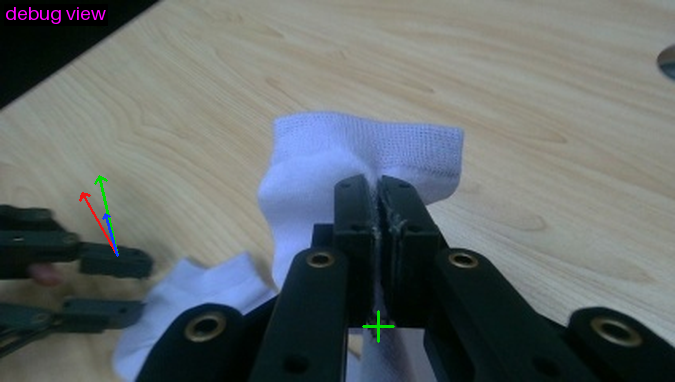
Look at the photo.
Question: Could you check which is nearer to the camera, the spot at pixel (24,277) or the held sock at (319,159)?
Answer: the held sock at (319,159)

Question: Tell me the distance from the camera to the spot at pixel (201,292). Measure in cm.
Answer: 21.2 cm

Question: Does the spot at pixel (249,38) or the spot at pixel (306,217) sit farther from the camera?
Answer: the spot at pixel (249,38)

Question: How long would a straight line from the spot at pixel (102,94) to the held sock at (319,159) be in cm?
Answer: 37.2 cm

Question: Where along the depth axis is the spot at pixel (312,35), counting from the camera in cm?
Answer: 34.5 cm

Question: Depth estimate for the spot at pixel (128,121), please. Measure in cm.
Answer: 33.5 cm

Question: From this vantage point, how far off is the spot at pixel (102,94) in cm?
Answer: 37.0 cm

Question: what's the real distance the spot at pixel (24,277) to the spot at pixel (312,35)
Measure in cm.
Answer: 29.9 cm

